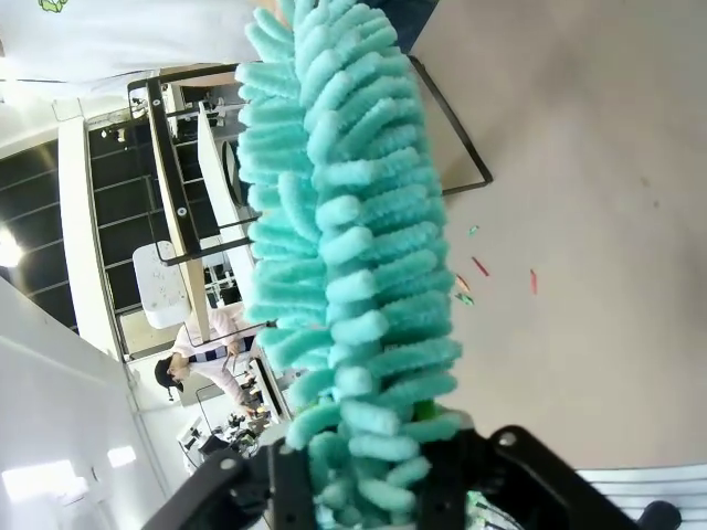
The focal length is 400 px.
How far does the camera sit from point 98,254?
5.29 m

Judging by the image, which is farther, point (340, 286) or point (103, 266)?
point (103, 266)

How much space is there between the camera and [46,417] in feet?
7.46

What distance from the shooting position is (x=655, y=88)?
230 mm

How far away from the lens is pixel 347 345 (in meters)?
0.10

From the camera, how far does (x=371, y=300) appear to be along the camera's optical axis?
0.10 meters

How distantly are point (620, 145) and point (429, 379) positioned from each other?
0.31 m

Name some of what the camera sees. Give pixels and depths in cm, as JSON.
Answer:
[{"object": "duster", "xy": [354, 244], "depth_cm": 10.1}]

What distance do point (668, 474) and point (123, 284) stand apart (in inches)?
257.76

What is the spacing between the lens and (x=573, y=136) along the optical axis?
0.32 m

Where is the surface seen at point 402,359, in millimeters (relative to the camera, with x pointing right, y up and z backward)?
(13, -22, -100)

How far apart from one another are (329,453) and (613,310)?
0.36 m

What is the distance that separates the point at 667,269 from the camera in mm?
271

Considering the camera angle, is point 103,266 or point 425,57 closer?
point 425,57

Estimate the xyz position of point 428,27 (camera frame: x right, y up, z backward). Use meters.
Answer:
(0.094, 0.313, -0.433)

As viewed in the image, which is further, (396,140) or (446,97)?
(446,97)

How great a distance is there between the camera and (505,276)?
462 millimetres

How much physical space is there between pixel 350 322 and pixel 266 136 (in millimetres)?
62
